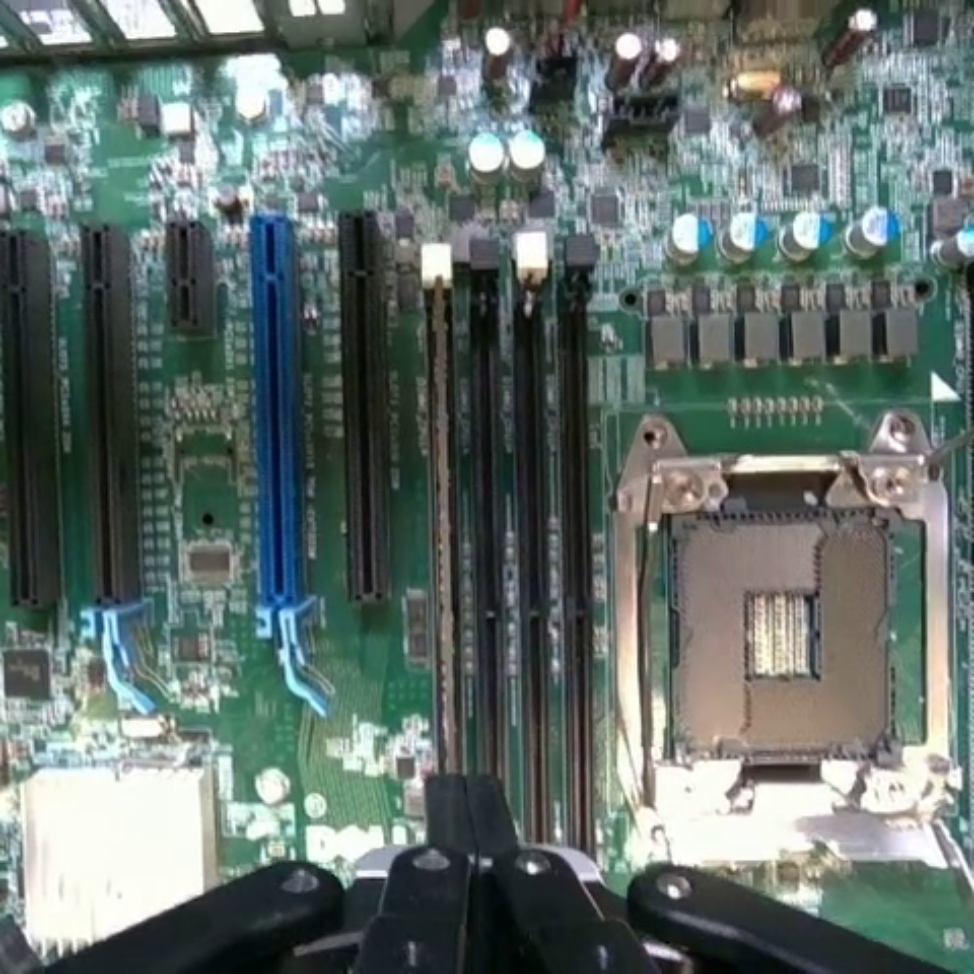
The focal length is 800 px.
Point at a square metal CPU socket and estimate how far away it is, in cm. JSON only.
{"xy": [778, 597], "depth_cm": 18.6}
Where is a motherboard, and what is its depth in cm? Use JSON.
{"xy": [327, 427], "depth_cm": 19.4}
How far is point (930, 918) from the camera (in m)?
0.187
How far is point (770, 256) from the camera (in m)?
0.186
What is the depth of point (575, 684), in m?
0.189
